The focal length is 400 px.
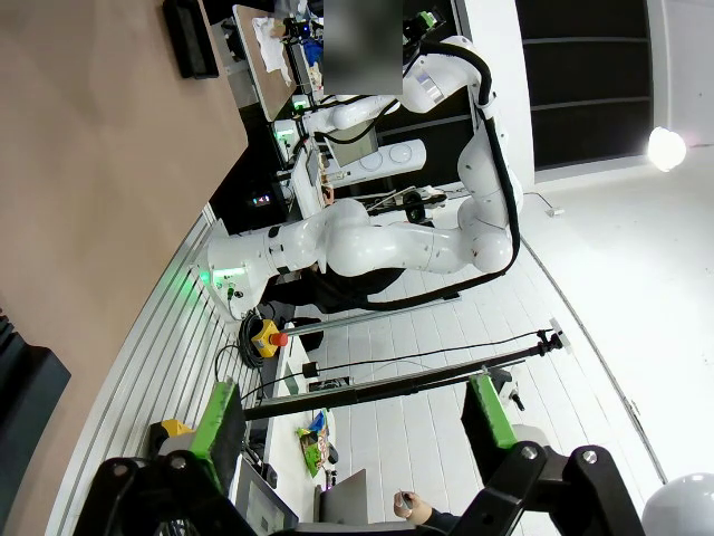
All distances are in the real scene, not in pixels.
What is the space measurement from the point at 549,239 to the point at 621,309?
48.35 inches

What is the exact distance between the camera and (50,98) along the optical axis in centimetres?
29.8

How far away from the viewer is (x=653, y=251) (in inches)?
126.09

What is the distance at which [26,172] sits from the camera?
0.872 ft

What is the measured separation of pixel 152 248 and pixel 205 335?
0.409 m

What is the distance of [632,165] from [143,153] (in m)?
6.068

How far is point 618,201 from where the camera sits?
404.1 centimetres

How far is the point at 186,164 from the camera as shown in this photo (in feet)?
1.999

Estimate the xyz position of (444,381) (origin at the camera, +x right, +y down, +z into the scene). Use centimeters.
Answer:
(16.0, 19.3, 70.2)

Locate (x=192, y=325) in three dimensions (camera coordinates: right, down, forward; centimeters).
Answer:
(-34.1, 10.7, 79.3)

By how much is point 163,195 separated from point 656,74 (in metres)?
6.156

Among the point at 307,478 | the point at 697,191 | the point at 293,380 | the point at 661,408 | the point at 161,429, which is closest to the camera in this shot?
the point at 161,429

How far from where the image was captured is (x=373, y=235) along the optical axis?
85.8 cm

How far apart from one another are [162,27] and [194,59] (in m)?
0.107

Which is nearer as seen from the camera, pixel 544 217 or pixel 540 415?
pixel 540 415

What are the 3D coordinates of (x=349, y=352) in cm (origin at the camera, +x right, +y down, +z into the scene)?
(-5.1, 64.3, 329.4)

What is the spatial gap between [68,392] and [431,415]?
8.088 ft

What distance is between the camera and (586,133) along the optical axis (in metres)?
4.558

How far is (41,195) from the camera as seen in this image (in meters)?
0.287

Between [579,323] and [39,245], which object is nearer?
[39,245]

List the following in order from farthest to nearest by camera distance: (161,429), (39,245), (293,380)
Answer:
(293,380), (161,429), (39,245)

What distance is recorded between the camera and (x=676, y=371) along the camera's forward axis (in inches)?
85.18
